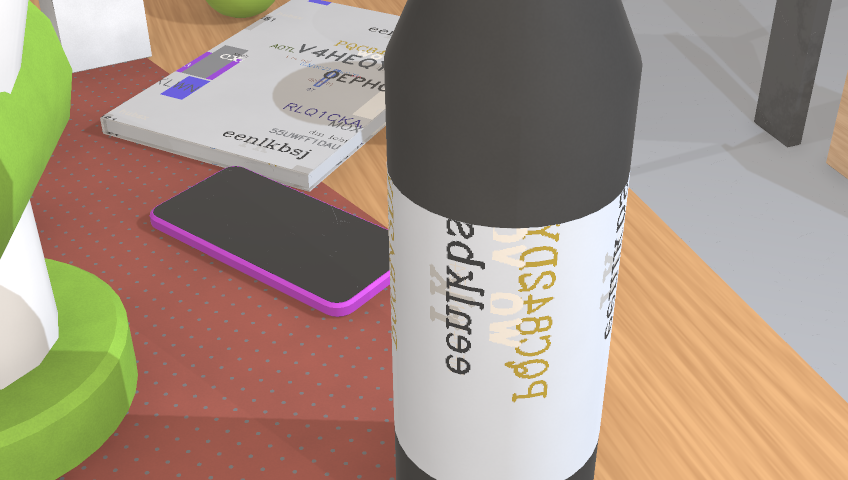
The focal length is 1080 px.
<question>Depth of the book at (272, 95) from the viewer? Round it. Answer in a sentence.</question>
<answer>It's roughly 68 cm from the lens.</answer>
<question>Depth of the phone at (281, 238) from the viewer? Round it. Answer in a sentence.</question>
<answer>It's roughly 56 cm from the lens.</answer>
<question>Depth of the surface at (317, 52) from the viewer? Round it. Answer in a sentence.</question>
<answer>It's roughly 74 cm from the lens.</answer>
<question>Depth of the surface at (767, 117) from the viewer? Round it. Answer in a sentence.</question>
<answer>It's roughly 254 cm from the lens.</answer>
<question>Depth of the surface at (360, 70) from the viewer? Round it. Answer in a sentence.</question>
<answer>It's roughly 71 cm from the lens.</answer>
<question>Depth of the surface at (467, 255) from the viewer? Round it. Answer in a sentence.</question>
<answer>It's roughly 32 cm from the lens.</answer>
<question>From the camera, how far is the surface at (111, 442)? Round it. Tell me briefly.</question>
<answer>About 45 cm from the camera.</answer>
